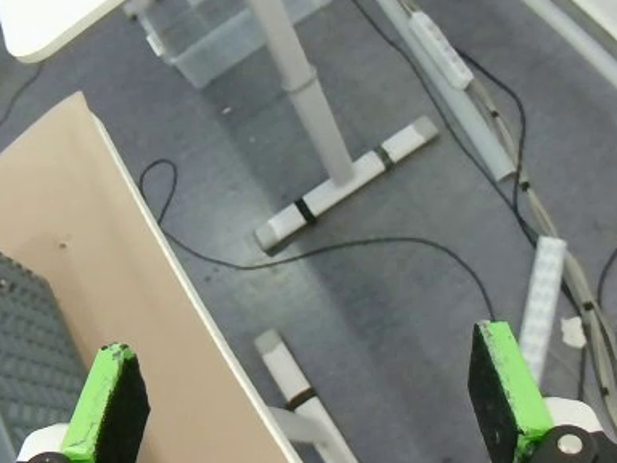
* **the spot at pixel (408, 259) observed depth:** 131 centimetres
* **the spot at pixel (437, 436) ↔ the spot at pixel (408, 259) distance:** 40 centimetres
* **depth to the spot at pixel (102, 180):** 46 centimetres
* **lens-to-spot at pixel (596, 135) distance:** 128 centimetres
